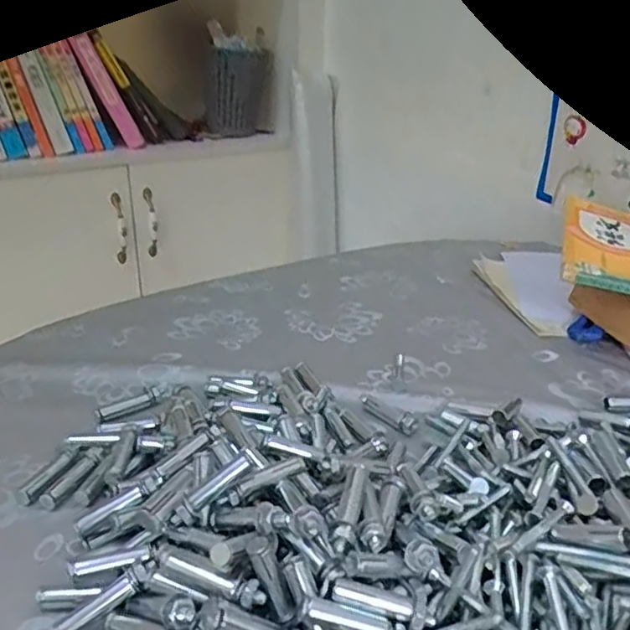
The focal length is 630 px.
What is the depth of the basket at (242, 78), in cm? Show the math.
Endpoints: (216, 19), (213, 134)
Physical size ~ 24.8 cm
Apparent size = sqrt((216 - 213)**2 + (134 - 19)**2) = 115 px
Distance = focal length * physical size / apparent size = 630 * 24.8 / 115 = 135.9 cm
